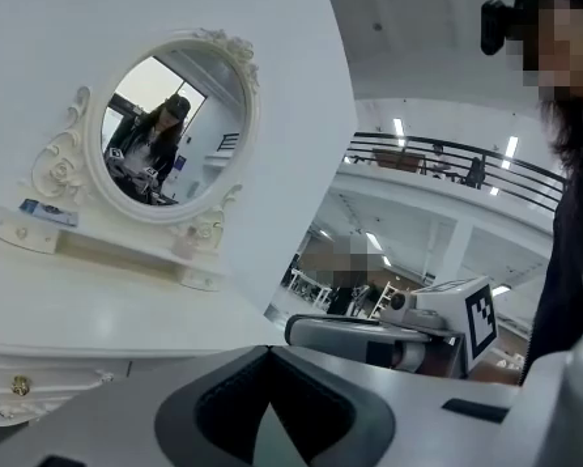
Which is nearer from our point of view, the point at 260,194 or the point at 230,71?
the point at 230,71

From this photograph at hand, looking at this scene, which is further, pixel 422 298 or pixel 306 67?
pixel 306 67

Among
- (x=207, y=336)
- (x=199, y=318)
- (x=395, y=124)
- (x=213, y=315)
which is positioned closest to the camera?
(x=207, y=336)

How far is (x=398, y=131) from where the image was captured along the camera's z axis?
4.169 meters

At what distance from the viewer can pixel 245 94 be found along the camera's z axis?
65.5 cm

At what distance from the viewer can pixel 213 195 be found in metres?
0.683

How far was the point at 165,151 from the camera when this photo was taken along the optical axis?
563 millimetres

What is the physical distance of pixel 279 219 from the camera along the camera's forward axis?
3.307 feet

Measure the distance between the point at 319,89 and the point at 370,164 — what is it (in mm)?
2967

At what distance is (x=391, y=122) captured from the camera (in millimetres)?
4180

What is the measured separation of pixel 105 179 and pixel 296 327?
0.632 m

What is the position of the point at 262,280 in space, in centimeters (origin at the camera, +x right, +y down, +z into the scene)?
(-16.3, 26.4, 107.2)

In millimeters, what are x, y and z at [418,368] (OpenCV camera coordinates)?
(107, 107, 127)

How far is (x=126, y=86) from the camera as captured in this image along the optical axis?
39.3cm

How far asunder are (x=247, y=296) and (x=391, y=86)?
15.650 feet

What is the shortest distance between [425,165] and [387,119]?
2.024m

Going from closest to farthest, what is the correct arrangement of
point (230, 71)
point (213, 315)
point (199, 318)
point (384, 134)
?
1. point (199, 318)
2. point (213, 315)
3. point (230, 71)
4. point (384, 134)

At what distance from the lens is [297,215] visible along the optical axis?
3.686 feet

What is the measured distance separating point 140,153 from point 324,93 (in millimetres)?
940

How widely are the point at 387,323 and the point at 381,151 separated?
382.7 centimetres

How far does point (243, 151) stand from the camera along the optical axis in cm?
71.1

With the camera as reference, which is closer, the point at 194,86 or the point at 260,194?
the point at 194,86

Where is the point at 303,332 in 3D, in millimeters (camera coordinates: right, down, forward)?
(9, 68, 125)
